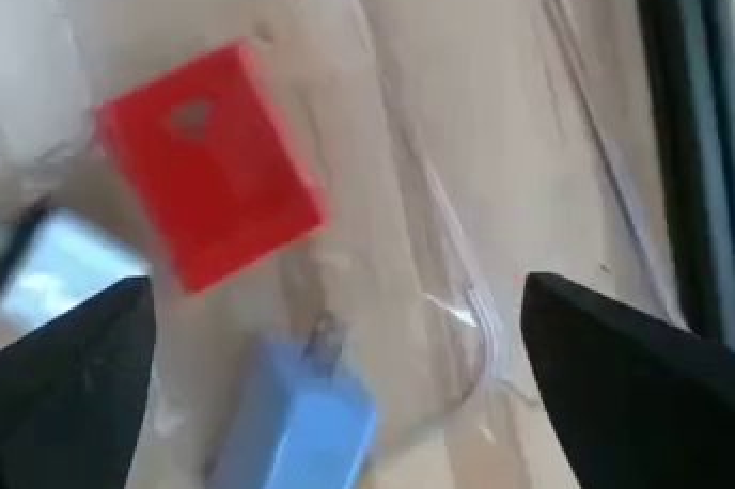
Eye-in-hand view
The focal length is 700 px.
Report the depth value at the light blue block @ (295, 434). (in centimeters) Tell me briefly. Close to 17.3 centimeters.
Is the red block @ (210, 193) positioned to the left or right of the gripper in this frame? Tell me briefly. Left, no doubt.
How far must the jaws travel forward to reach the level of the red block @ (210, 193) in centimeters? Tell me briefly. Around 7.5 centimeters to go.
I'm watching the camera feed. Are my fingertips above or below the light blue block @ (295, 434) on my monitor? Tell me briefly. The fingertips appear above the light blue block @ (295, 434) in the picture.
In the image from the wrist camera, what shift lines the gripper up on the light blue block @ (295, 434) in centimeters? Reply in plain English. 0.9 centimeters to the left and 6.4 centimeters down in the gripper's frame.
